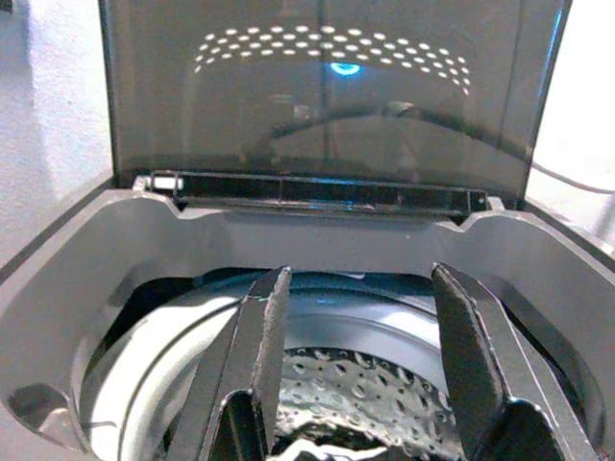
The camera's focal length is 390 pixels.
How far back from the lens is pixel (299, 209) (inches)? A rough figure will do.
16 in

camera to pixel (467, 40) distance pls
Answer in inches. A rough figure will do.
15 in

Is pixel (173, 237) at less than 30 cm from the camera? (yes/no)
no

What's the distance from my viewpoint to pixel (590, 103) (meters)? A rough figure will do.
0.57 m

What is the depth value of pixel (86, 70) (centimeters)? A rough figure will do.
50 cm

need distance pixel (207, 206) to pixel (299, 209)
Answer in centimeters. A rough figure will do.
9 cm

